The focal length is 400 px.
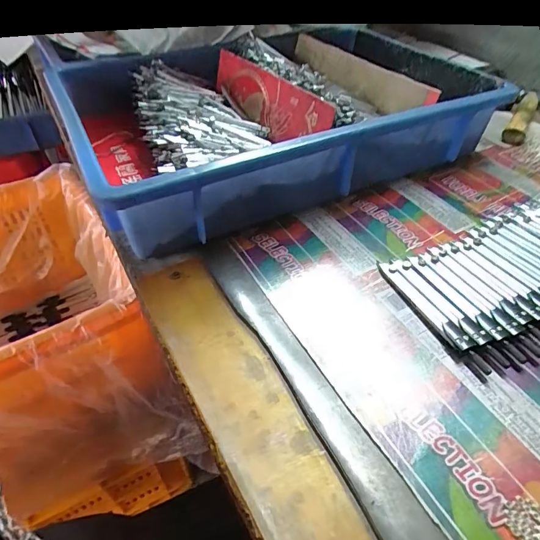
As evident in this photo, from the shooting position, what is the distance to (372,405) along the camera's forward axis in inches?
9.46

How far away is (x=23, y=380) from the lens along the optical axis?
1.438 feet

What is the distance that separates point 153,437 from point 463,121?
565 mm

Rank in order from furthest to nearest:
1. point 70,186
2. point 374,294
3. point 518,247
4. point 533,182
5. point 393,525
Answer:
point 70,186
point 533,182
point 518,247
point 374,294
point 393,525

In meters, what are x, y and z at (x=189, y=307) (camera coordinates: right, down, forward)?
(-0.060, 0.028, 0.296)

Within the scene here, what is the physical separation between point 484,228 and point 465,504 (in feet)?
0.78

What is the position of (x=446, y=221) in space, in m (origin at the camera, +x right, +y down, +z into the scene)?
(0.166, -0.046, 0.372)

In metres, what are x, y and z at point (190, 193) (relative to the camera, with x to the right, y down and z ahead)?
(-0.058, -0.055, 0.287)

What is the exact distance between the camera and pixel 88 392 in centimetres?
49.5

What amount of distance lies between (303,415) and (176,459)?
442mm

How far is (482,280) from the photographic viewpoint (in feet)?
1.01

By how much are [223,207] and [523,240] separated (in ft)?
0.85

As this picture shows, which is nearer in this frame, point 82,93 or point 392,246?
point 392,246

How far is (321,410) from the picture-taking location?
236mm

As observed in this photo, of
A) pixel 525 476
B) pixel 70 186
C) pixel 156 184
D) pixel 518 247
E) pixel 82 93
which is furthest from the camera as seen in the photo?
pixel 70 186

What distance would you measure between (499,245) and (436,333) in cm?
12.0

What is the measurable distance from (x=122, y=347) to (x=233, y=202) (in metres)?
0.30

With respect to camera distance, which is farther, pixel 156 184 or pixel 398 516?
pixel 156 184

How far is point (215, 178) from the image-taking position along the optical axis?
287 mm

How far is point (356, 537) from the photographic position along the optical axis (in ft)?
0.63

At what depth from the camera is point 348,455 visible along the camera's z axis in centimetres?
21.6

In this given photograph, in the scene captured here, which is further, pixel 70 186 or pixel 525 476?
pixel 70 186

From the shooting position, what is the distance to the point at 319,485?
209 millimetres
